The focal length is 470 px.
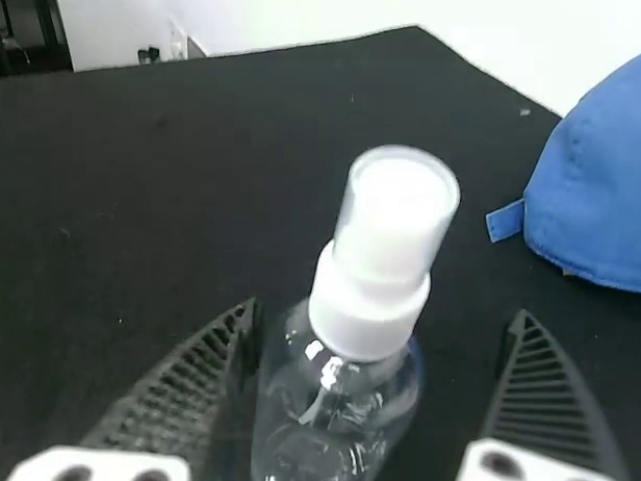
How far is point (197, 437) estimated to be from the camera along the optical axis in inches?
3.37

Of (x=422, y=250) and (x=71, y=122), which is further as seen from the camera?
(x=71, y=122)

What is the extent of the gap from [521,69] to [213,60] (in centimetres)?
28.8

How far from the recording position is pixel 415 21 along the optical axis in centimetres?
54.9

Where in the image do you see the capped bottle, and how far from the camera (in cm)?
[369,338], 11.1 cm

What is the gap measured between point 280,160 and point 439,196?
9.29 inches

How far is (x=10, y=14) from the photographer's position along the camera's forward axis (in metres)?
1.437

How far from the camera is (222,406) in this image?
9.5 cm

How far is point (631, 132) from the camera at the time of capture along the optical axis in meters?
0.231

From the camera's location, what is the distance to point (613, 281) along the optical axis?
0.767 ft

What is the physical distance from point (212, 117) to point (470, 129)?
202 mm

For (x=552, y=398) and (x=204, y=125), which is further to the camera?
(x=204, y=125)

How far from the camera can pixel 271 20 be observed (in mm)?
834

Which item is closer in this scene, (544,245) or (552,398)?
(552,398)

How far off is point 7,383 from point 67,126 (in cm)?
19.4

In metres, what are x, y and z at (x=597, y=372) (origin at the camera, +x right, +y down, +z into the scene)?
(0.127, 0.060, 0.219)

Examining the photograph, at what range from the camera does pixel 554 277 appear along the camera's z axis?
10.39 inches

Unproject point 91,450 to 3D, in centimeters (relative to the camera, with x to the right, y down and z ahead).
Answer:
(-3.9, 3.5, 7.9)
